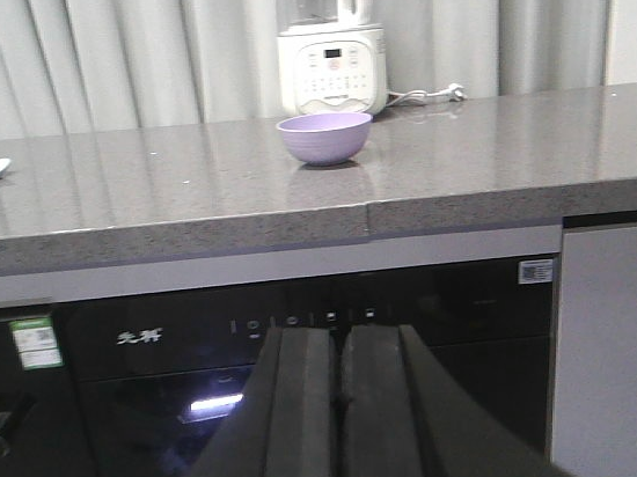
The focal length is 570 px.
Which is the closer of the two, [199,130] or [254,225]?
[254,225]

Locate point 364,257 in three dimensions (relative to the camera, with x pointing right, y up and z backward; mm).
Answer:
(53, -22, -669)

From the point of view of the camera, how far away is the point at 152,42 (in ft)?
3.91

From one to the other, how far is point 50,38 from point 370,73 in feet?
2.17

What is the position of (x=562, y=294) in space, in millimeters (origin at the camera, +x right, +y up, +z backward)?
(292, -67, -685)

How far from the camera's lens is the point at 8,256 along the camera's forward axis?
0.66 metres

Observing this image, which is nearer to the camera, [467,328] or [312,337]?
[312,337]

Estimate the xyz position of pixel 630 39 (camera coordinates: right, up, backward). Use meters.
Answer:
(0.649, 0.414, -1.166)

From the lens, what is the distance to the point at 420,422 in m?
0.08

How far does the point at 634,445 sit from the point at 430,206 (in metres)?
0.45

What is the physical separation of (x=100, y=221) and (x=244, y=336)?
0.22 meters

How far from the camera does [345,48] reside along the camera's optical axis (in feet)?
3.29

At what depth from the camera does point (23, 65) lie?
119.6cm

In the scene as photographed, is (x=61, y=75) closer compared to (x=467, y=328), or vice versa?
(x=467, y=328)

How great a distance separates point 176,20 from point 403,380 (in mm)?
1213

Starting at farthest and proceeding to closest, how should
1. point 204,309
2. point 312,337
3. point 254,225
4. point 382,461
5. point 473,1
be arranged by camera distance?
point 473,1 > point 204,309 > point 254,225 > point 312,337 > point 382,461

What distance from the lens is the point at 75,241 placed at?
0.65 metres

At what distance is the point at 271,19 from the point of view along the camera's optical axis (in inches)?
45.65

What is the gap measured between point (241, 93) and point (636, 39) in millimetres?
833

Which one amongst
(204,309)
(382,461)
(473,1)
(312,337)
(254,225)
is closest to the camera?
(382,461)

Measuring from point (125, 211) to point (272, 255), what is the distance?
0.18m

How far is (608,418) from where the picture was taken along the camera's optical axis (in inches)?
29.50

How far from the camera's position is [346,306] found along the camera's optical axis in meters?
0.70
